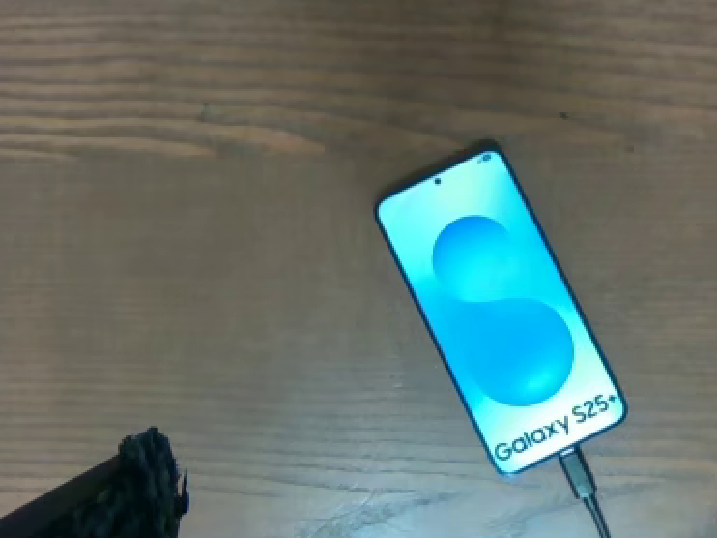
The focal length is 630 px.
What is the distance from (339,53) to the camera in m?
0.348

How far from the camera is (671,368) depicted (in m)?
0.310

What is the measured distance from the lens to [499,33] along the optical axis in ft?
1.103

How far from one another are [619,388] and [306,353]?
0.163 m

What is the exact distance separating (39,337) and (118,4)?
185mm

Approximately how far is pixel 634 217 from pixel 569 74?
0.282 ft

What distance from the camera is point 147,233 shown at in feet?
1.162

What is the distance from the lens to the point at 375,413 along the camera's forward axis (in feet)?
1.082

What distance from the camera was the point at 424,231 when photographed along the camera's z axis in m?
0.325

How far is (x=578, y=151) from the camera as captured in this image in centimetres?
32.5

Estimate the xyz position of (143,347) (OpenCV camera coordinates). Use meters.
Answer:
(-0.110, 0.041, 0.350)

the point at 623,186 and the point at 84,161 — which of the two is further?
the point at 84,161

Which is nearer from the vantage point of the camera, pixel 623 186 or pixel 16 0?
pixel 623 186

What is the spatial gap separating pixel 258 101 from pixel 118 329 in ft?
0.465

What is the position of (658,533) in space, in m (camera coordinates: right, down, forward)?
(0.154, 0.137, 0.305)

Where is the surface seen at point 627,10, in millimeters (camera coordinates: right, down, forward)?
(148, -143, 327)

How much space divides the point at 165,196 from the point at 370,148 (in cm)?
11.2

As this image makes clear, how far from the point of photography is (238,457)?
0.338 meters

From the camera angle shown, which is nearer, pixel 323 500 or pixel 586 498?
pixel 586 498

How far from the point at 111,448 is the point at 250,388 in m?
0.078

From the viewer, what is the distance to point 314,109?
347mm
